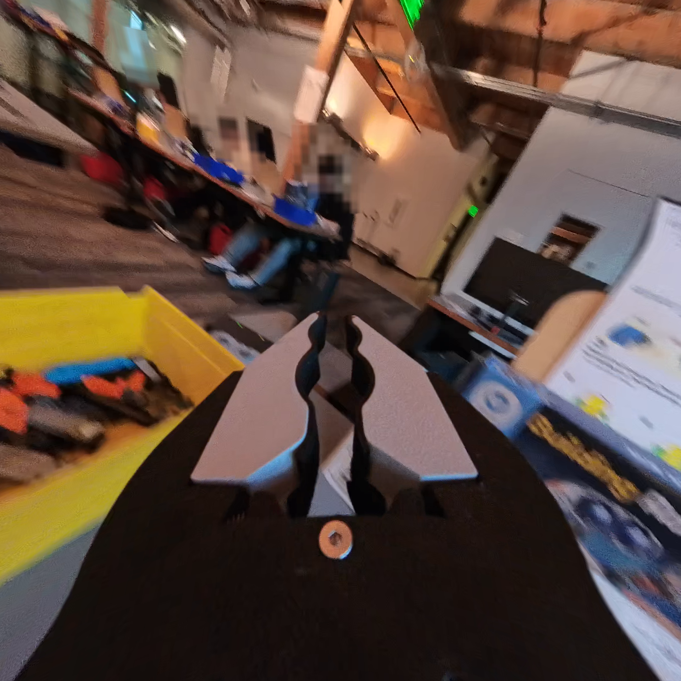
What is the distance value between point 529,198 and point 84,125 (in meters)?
6.238

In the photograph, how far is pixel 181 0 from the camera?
463.3 centimetres

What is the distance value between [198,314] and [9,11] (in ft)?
17.205

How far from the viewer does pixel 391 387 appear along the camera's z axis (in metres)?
0.089

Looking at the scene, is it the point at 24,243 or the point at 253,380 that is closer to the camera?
the point at 253,380

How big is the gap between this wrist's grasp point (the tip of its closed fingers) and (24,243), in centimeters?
250.9

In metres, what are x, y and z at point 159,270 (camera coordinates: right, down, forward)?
(-1.353, -0.522, 2.131)

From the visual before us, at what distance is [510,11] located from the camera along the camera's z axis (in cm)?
296.0

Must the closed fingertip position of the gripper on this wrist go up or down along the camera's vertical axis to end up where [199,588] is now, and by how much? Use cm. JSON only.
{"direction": "down", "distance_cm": 5.2}

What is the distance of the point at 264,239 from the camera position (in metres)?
2.605

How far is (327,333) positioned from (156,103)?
298.6 cm

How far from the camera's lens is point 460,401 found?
0.274ft

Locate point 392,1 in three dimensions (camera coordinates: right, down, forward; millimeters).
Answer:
(542, -3513, 2962)

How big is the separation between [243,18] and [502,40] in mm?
4319

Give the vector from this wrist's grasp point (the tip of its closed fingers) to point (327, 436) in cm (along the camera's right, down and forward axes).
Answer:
(-1.8, 16.0, 28.2)

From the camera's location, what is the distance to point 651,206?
124.28 inches

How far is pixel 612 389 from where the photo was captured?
342 millimetres

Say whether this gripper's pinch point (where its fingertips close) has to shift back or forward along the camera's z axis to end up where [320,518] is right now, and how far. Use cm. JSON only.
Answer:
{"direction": "back", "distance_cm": 10.0}

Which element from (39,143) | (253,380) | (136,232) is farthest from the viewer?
(136,232)

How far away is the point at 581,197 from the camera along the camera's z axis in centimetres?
343.2

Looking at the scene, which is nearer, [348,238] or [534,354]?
[534,354]

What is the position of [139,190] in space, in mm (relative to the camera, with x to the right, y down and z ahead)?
(-2376, -1775, 3385)

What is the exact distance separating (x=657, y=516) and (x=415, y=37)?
4.799m

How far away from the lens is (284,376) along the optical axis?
0.094 metres

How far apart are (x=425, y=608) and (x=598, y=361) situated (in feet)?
1.411

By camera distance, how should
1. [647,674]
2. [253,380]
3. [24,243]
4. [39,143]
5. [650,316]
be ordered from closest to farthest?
[647,674] < [253,380] < [650,316] < [39,143] < [24,243]

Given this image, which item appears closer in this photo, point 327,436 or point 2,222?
point 327,436
